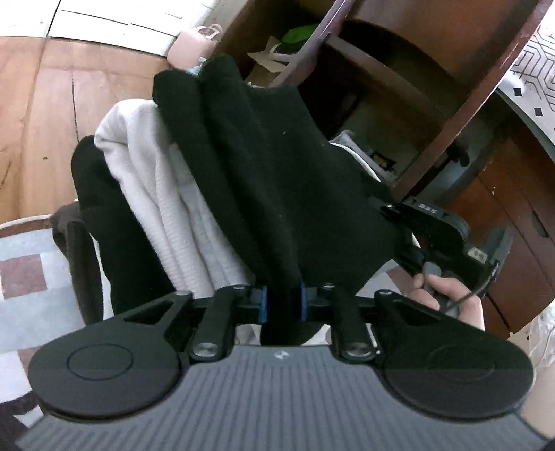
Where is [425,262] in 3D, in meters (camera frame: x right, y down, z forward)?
(0.153, 0.049, 0.245)

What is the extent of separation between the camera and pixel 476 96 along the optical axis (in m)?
0.288

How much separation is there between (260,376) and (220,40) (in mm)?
942

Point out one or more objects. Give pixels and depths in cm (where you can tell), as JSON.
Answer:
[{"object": "patterned rug", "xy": [31, 278]}, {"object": "pink bag", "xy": [194, 45], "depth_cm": 86.8}, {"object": "folded white garment", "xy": [167, 194], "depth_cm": 13.2}, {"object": "black garment", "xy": [278, 156]}]

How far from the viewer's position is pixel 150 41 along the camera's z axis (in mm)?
893

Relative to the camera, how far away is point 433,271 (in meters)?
0.234

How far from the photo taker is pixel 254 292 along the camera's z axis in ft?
0.344

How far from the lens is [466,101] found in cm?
30.2

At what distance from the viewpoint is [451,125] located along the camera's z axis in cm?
32.4

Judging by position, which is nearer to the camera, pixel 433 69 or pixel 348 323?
pixel 348 323

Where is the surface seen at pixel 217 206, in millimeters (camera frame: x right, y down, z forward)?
(-32, -5, 125)

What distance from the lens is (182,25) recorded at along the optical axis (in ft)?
3.034

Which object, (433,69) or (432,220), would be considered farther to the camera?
(433,69)

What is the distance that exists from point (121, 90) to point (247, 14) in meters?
0.479

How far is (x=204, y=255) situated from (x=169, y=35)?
1293 millimetres

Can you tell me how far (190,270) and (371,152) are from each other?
2.454ft

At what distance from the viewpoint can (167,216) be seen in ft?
0.432

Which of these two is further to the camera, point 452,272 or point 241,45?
point 241,45
